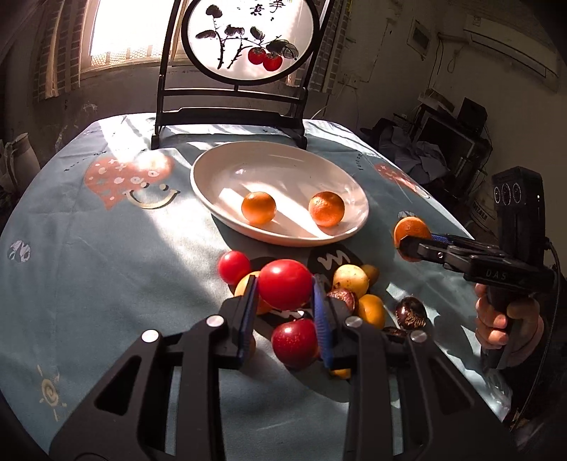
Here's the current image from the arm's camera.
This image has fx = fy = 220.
### Tell me how wide the red tomato at (284, 281) is. I need it in millimetres. Reply in plain English.
Probably around 29 mm.

### What's the depth of the red tomato at (284, 281) in this frame? I need it in millimetres. Reply in plain English.
It's roughly 108 mm from the lens.

### Measure how far the red tomato at (284, 281) and the white oval plate at (225, 173) are from each other. I need it in millimetres. Reply in plain English.
The distance is about 253 mm.

